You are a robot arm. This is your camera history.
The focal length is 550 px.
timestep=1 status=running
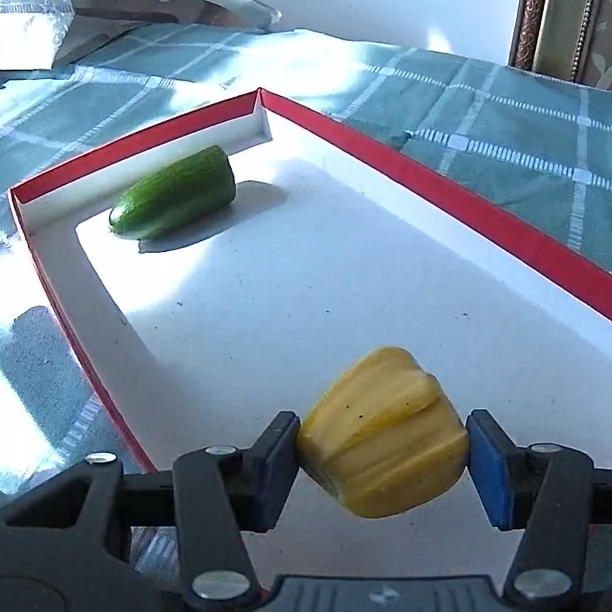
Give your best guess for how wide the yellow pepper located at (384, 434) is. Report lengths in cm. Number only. 3.7
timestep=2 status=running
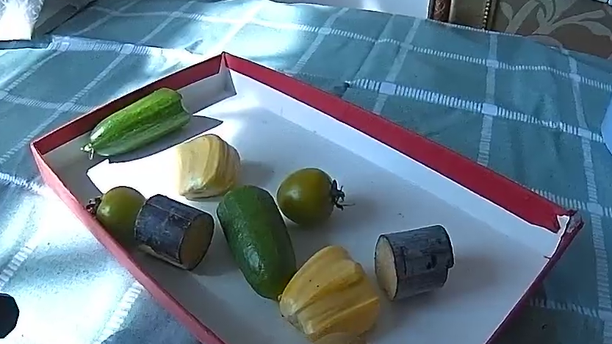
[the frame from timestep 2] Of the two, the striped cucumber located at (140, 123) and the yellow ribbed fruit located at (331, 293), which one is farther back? striped cucumber
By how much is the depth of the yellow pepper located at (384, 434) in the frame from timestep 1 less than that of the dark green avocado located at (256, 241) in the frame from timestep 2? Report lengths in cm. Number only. 16.2
